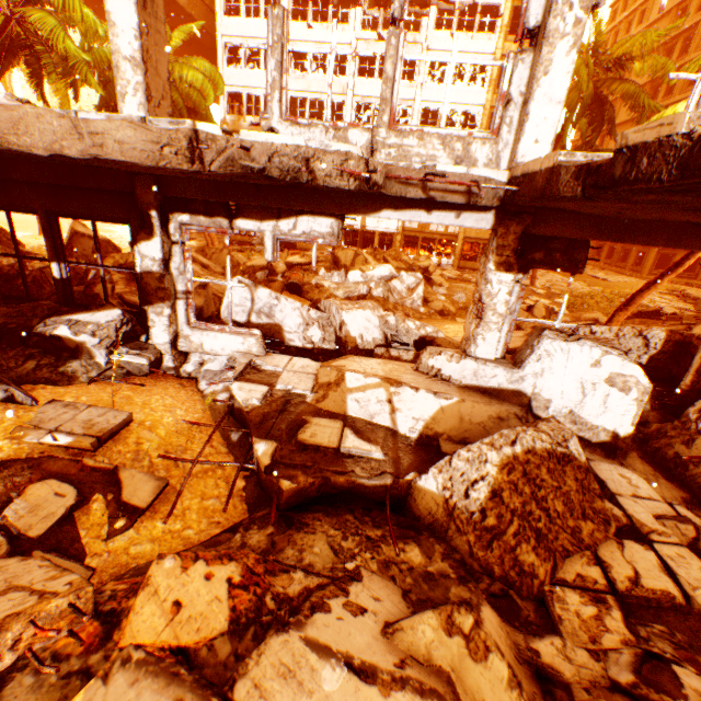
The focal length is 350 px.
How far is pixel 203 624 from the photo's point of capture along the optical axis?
7.30 ft

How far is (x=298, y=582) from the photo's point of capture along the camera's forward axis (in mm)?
2527

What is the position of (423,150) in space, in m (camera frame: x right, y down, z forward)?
(0.93, -2.54, 4.45)

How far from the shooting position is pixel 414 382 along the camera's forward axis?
16.3 feet

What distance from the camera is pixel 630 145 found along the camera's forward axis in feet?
6.31

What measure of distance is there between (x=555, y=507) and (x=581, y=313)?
38.9 feet

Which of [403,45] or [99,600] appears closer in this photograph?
[99,600]

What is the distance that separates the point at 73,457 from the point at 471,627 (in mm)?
4100

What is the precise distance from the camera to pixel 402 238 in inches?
1160

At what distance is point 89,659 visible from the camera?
6.56ft

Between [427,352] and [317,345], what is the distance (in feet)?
7.81

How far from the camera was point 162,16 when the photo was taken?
4500 mm

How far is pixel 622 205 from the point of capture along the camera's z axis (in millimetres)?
2480

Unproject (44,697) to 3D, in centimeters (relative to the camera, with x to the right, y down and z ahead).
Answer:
(-159, 180, 182)

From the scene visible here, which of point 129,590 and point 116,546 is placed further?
point 116,546

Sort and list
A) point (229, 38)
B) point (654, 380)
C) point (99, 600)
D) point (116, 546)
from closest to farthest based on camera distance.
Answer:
point (99, 600) → point (116, 546) → point (654, 380) → point (229, 38)

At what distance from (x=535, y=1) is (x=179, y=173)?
4.26 meters

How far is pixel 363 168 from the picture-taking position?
136 inches

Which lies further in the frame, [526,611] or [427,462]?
[427,462]

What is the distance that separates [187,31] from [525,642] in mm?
25786

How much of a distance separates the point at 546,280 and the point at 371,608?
101 ft

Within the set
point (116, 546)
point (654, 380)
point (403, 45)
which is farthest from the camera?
point (654, 380)

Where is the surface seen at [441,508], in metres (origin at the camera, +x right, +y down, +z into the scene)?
(0.83, 1.44, 3.19)
